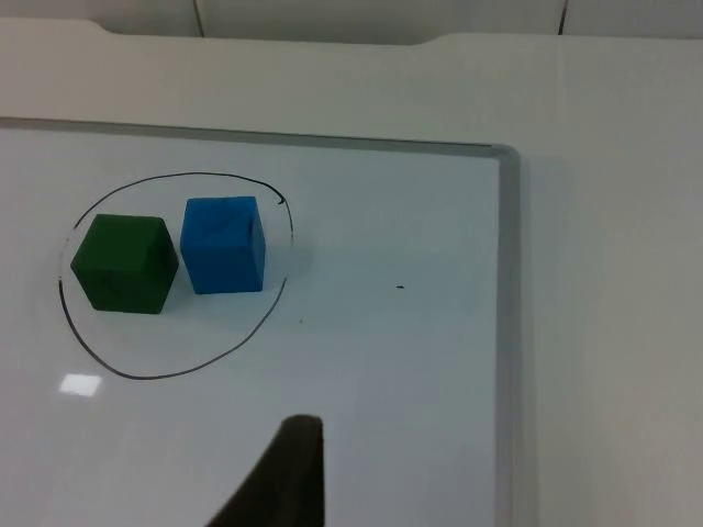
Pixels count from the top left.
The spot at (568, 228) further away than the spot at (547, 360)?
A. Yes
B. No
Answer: A.
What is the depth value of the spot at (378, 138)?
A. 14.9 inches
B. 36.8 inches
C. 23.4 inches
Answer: C.
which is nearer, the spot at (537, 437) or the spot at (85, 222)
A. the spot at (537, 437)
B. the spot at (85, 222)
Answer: A.
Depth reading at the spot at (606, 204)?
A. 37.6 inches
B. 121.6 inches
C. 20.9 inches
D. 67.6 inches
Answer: C.
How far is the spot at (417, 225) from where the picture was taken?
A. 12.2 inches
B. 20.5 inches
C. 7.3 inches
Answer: B.
